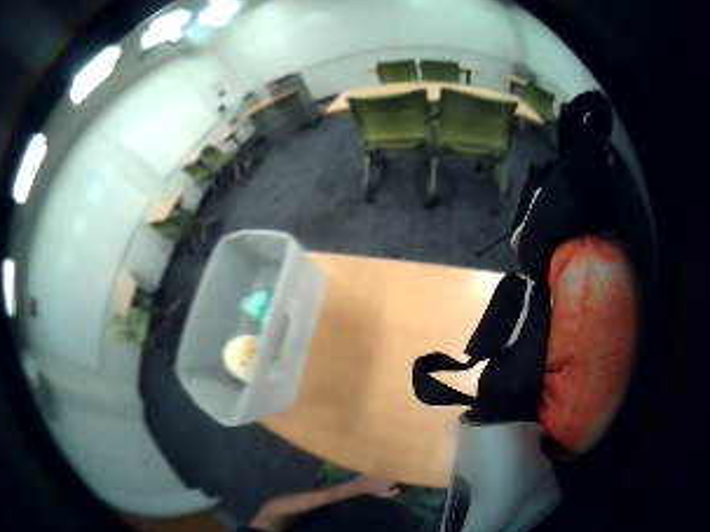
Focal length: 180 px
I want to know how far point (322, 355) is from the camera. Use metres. 0.396 metres
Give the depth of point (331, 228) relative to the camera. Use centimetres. 150.9 centimetres
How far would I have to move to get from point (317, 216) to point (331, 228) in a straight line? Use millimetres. 221 millimetres
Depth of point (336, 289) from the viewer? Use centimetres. 45.2 centimetres
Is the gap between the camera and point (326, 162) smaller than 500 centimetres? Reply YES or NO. YES
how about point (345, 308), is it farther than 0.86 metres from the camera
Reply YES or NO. NO
